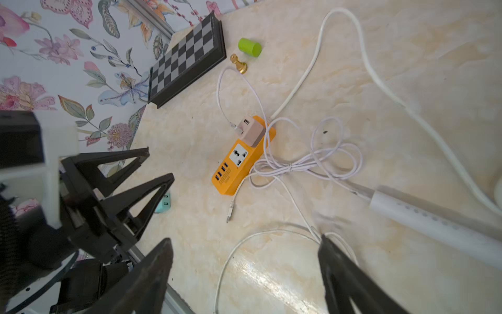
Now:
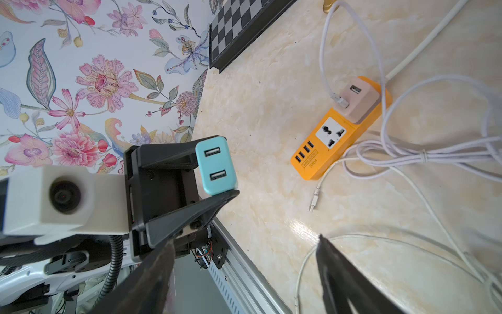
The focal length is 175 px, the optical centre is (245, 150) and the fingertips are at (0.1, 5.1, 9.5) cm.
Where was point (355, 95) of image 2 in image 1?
[246, 125]
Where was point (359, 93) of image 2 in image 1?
[248, 124]
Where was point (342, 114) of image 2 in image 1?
[241, 139]
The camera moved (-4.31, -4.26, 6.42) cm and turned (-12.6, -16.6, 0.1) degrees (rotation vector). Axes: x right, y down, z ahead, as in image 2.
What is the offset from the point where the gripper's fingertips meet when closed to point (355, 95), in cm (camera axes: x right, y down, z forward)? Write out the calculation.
Match in image 1: (246, 125)
Lens distortion: small
Without the rotation = (246, 125) rotated by (12.6, 16.6, -0.1) degrees = (300, 81)
Parallax in x = 300 − 355 = -55 px
Pixels from centre = 300 − 245 = 55 px
Depth = (focal length × move right − pixels from centre × move ahead) / parallax = (175 × (-4.31) − 55 × 6.42) / (-55) = (-754.25 − 353.1) / (-55) = -1107.35 / (-55) = 20.1 cm
Right of the camera ≈ 12.7 cm
Down from the camera ≈ -5.9 cm
From the fingertips = (right, down, depth) − fingertips = (12.7, -5.9, 20.1) − (0.1, 5.1, 9.5) = (12.6, -11.0, 10.6) cm
Between the fingers? no
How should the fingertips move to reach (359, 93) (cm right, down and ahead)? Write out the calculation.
Match in image 1: (248, 124)
Lens distortion: small
Without the rotation = (248, 124) rotated by (12.6, 16.6, -0.1) degrees = (302, 80)
Parallax in x = 302 − 359 = -57 px
Pixels from centre = 302 − 245 = 57 px
Depth = (focal length × move right − pixels from centre × move ahead) / parallax = (175 × (-4.31) − 57 × 6.42) / (-57) = (-754.25 − 365.94) / (-57) = -1120.19 / (-57) = 19.7 cm
Right of the camera ≈ 12.9 cm
Down from the camera ≈ -6.0 cm
From the fingertips = (right, down, depth) − fingertips = (12.9, -6.0, 19.7) − (0.1, 5.1, 9.5) = (12.8, -11.1, 10.2) cm
Between the fingers? no
